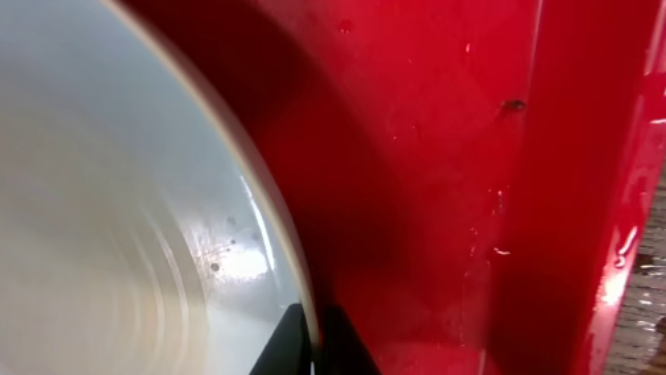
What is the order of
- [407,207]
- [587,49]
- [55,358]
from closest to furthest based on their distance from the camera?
[587,49]
[407,207]
[55,358]

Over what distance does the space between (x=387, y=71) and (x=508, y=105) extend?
2.2 cm

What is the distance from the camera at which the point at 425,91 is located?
77mm

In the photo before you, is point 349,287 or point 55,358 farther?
point 55,358

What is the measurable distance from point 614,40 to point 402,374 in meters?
0.080

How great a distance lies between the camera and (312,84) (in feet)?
0.265

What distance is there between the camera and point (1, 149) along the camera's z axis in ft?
0.332

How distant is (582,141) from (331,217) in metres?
0.047

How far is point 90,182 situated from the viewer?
3.86 inches

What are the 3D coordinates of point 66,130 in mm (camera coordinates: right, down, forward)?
(-61, -13, 94)

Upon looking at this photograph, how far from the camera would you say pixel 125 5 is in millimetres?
82

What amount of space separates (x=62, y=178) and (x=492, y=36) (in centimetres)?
9.9

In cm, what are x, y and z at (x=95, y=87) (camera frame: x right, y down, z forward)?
(-5.1, -2.1, 8.8)

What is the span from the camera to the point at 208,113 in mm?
84

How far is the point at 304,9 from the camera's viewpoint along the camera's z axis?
0.076 meters

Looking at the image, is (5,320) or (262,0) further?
(5,320)

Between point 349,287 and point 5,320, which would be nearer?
point 349,287

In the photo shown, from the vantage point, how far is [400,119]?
0.261 ft

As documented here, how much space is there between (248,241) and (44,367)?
0.279 ft

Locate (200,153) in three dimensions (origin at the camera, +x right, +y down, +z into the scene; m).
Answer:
(-0.028, -0.007, 0.088)

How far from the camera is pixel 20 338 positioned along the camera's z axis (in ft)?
0.404

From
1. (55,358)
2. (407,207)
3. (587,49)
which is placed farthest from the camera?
(55,358)

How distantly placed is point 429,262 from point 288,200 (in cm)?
3.2
